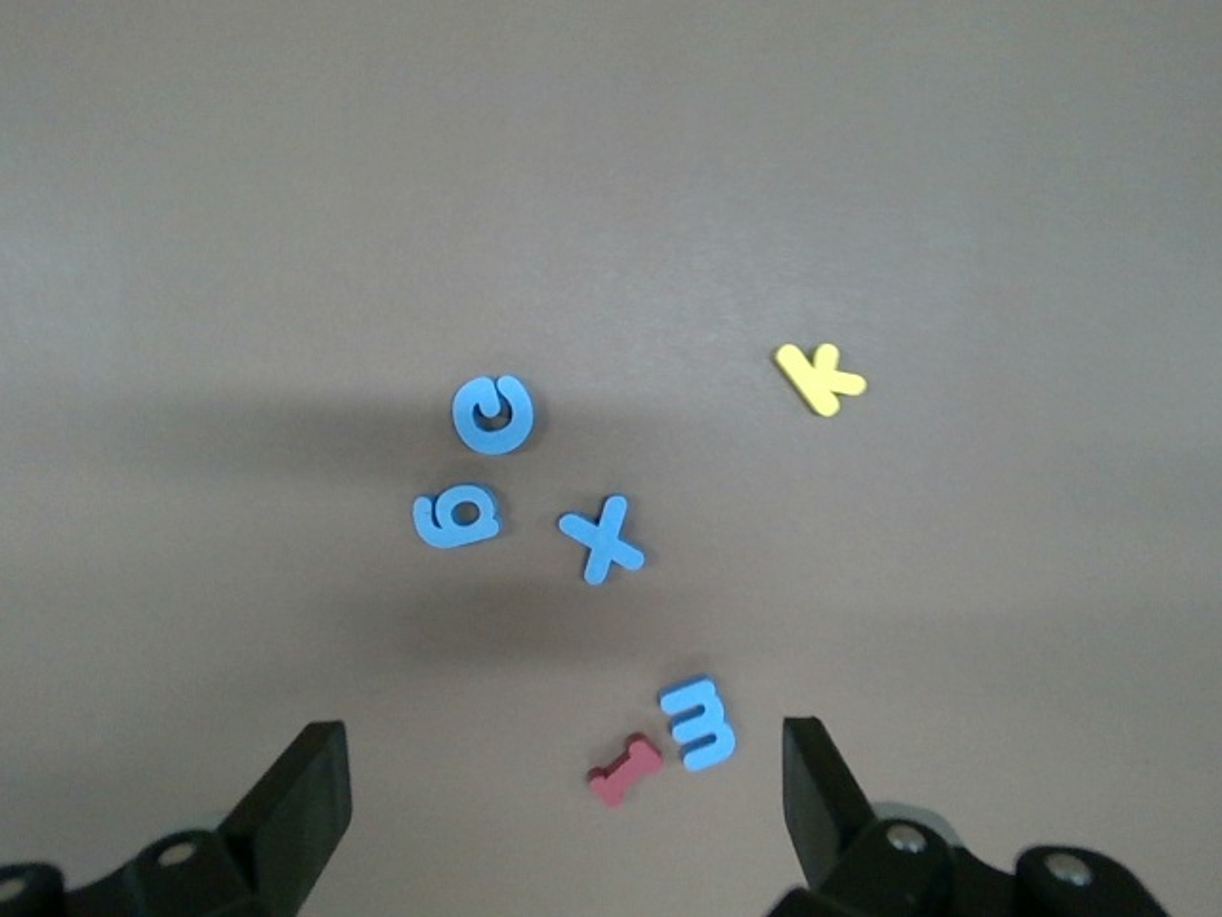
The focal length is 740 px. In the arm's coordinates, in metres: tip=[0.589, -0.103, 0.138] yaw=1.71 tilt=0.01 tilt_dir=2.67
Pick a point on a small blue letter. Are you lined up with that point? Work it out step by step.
Small blue letter: at (485, 400)
Going straight down, the gripper lands at: (582, 573)
Gap right in the picture ≈ -0.037 m
Gap up in the picture ≈ 0.071 m
Picture right, in the arm's axes = (cos(yaw), sin(yaw)) = (cos(1.71), sin(1.71)) = (-0.139, 0.990)
Picture up, in the arm's axes = (-sin(yaw), cos(yaw)) = (-0.990, -0.139)
Move = gap right × picture right + gap up × picture up = -0.037 × (-0.139, 0.990) + 0.071 × (-0.990, -0.139) = (-0.065, -0.046) m
Target = tip + move = (0.589, -0.103) + (-0.065, -0.046) = (0.524, -0.149) m
Length of the move = √((-0.065)² + (-0.046)²) = 0.080 m
Lined up (within 0.02 m)? 0.080 ≥ 0.02, so no
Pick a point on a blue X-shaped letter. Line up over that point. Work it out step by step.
Blue X-shaped letter: at (600, 535)
Going straight down, the gripper lands at: (582, 573)
Gap right in the picture ≈ 0.007 m
Gap up in the picture ≈ 0.015 m
Picture right, in the arm's axes = (cos(yaw), sin(yaw)) = (cos(1.71), sin(1.71)) = (-0.139, 0.990)
Picture up, in the arm's axes = (-sin(yaw), cos(yaw)) = (-0.990, -0.139)
Move = gap right × picture right + gap up × picture up = 0.007 × (-0.139, 0.990) + 0.015 × (-0.990, -0.139) = (-0.016, 0.005) m
Target = tip + move = (0.589, -0.103) + (-0.016, 0.005) = (0.573, -0.098) m
Length of the move = √((-0.016)² + 0.005²) = 0.017 m
Lined up before moving (within 0.02 m)? 0.017 < 0.02, so yes
